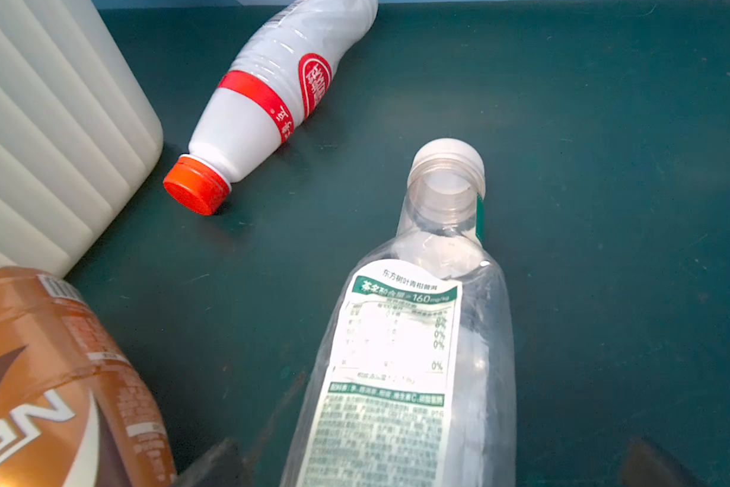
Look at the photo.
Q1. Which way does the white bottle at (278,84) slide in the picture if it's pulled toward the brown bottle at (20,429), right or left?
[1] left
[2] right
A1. [1] left

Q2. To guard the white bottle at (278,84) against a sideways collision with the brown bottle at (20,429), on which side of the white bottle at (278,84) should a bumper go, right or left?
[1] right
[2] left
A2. [2] left

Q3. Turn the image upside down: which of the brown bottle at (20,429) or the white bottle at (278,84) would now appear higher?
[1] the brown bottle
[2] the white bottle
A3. [1] the brown bottle

